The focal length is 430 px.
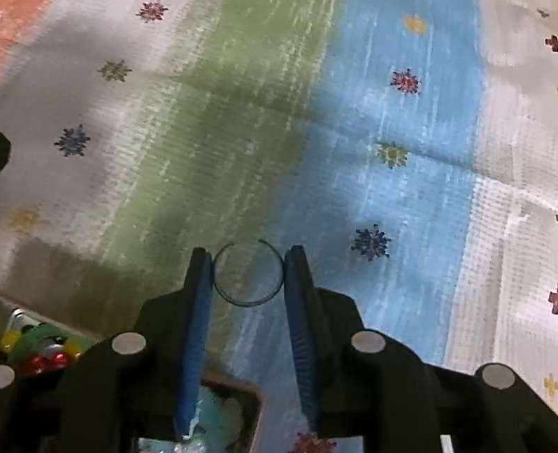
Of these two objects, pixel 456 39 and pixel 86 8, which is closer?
pixel 86 8

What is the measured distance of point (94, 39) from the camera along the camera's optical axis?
0.27 metres

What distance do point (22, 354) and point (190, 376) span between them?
0.537 feet

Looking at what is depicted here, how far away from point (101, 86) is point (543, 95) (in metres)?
0.34

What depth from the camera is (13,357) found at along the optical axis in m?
0.19

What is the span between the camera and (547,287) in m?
0.24

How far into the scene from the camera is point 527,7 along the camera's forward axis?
0.33m

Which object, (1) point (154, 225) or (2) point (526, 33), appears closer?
(1) point (154, 225)

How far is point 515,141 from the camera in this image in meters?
0.27

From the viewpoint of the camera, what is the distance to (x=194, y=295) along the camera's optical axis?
0.10m

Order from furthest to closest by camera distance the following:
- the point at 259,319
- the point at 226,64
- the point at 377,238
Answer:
1. the point at 226,64
2. the point at 377,238
3. the point at 259,319

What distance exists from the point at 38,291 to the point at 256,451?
0.474ft

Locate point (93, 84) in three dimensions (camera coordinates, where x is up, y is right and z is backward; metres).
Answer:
(0.092, -0.123, -0.254)

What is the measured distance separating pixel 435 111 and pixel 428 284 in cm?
11.8

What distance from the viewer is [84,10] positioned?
272mm

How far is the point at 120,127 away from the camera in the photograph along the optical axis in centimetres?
24.6

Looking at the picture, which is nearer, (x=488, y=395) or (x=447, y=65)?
(x=488, y=395)

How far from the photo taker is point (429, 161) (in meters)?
0.26

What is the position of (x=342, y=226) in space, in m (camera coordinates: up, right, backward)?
(-0.001, 0.037, -0.245)

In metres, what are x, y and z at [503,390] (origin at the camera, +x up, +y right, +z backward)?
(-0.033, 0.043, -0.070)

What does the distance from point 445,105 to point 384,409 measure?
256mm

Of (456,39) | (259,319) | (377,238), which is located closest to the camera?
(259,319)

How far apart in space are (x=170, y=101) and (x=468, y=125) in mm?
202
